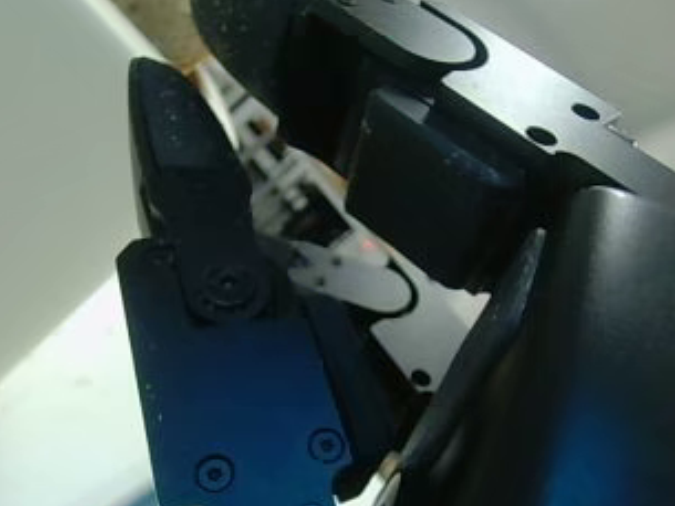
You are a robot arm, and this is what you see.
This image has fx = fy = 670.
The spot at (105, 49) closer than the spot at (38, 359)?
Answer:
yes
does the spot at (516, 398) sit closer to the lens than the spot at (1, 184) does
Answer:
yes
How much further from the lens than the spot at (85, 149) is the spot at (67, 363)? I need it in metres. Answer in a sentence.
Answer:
The gap is 0.144 m.
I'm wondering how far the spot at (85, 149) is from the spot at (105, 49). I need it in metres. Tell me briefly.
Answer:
Straight line: 0.029 m.
